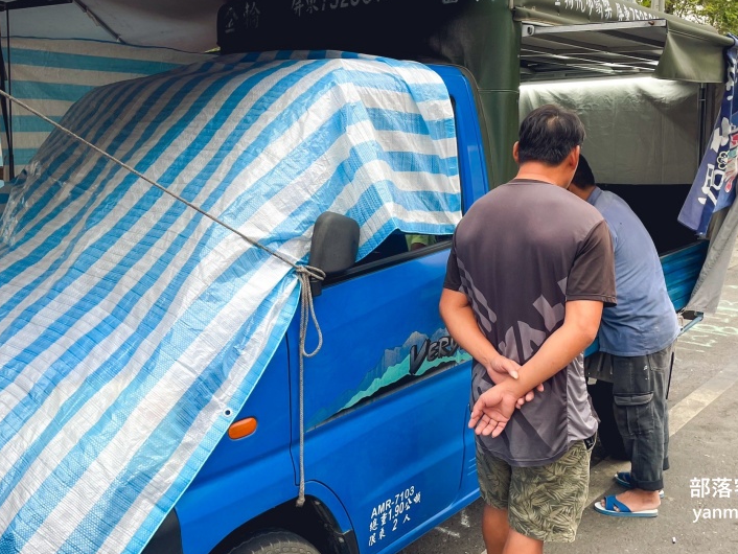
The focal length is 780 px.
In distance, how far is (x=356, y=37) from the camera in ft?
10.8

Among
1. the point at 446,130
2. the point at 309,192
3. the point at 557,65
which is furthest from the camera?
the point at 557,65

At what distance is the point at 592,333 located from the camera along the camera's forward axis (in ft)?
7.43

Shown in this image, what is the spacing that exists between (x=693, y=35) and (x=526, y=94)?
2021mm

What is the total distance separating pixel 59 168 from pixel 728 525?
3274 mm

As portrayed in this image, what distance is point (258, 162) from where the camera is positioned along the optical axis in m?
2.24

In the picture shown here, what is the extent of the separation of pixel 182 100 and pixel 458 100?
98 cm

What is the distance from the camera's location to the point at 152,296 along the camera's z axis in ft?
7.04

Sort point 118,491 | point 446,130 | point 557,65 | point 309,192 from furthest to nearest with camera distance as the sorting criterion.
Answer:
point 557,65, point 446,130, point 309,192, point 118,491

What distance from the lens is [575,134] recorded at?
239 cm

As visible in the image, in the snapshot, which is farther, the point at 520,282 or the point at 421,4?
the point at 421,4

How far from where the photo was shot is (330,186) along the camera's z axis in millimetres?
2282

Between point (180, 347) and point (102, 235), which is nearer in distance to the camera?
point (180, 347)

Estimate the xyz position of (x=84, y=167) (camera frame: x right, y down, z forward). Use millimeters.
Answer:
(-1015, -391, 2785)

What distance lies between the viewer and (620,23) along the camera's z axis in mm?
3177

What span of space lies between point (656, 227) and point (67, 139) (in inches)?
174

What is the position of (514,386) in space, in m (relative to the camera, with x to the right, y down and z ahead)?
(0.43, 0.32, 2.30)

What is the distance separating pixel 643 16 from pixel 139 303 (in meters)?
2.96

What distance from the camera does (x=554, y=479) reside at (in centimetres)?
244

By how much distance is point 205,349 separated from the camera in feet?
6.47

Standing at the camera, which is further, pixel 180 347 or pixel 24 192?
pixel 24 192

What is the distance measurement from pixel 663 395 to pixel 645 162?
2818 millimetres

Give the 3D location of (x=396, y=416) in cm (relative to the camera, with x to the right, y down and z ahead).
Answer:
(9, 46, 257)
